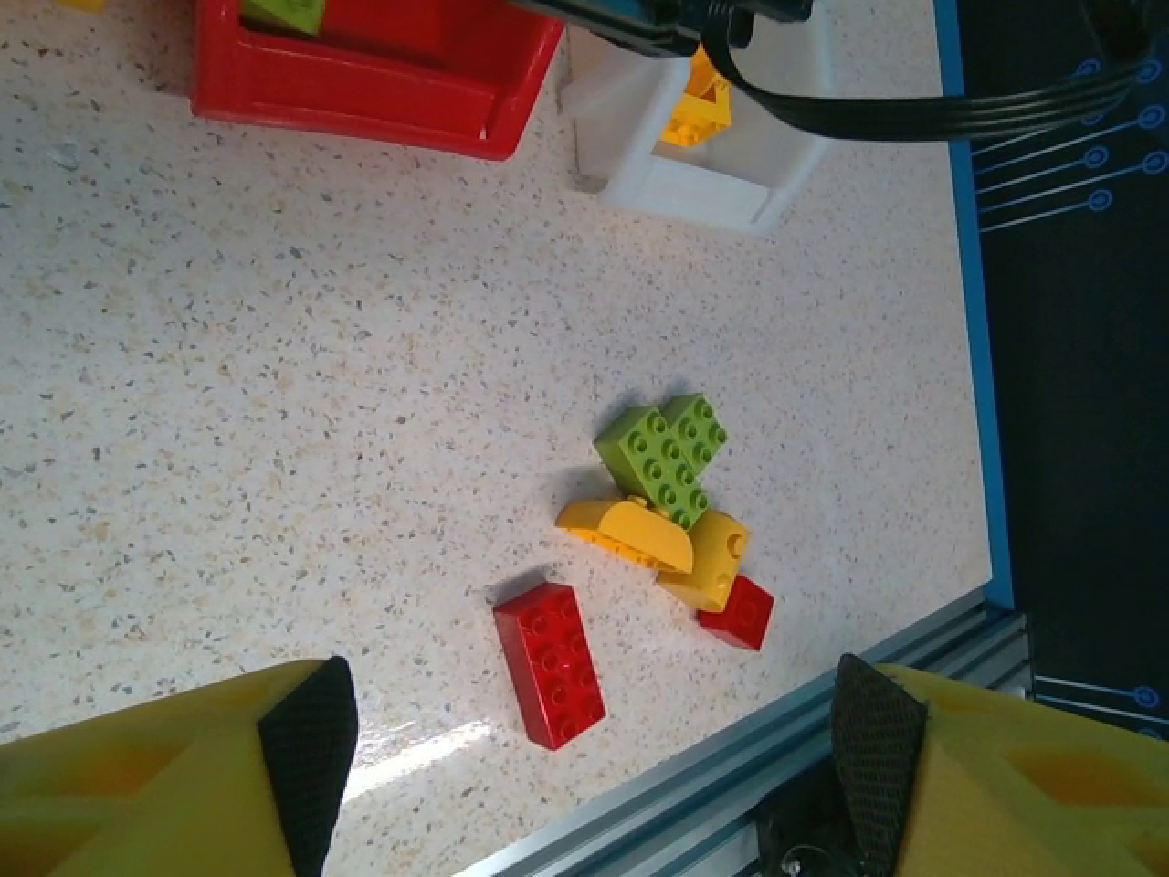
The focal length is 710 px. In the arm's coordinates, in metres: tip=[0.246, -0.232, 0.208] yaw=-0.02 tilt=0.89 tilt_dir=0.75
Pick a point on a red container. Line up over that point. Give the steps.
Red container: pixel (435, 73)
Where the gripper would land: (220, 579)
Offset right in the picture ≈ 0.052 m
Offset up in the picture ≈ 0.182 m
Picture right, in the arm's axes = (cos(yaw), sin(yaw)) = (cos(-0.02), sin(-0.02)) = (1.000, -0.020)
Picture up, in the arm's axes = (-sin(yaw), cos(yaw)) = (0.020, 1.000)
Move = offset right × picture right + offset up × picture up = 0.052 × (1.000, -0.020) + 0.182 × (0.020, 1.000) = (0.056, 0.181) m
Goal = tip + move = (0.246, -0.232) + (0.056, 0.181) = (0.302, -0.051) m
Distance to move = √(0.056² + 0.181²) = 0.189 m
Lined up before the move (within 0.02 m)? 0.189 ≥ 0.02, so no
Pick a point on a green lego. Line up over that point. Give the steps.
Green lego: pixel (640, 448)
Where the gripper would land: (220, 579)
Offset right in the picture ≈ 0.178 m
Offset up in the picture ≈ 0.054 m
Picture right, in the arm's axes = (cos(yaw), sin(yaw)) = (cos(-0.02), sin(-0.02)) = (1.000, -0.020)
Picture up, in the arm's axes = (-sin(yaw), cos(yaw)) = (0.020, 1.000)
Move = offset right × picture right + offset up × picture up = 0.178 × (1.000, -0.020) + 0.054 × (0.020, 1.000) = (0.179, 0.050) m
Goal = tip + move = (0.246, -0.232) + (0.179, 0.050) = (0.425, -0.182) m
Distance to move = √(0.179² + 0.050²) = 0.186 m
Lined up before the move (within 0.02 m)? 0.186 ≥ 0.02, so no
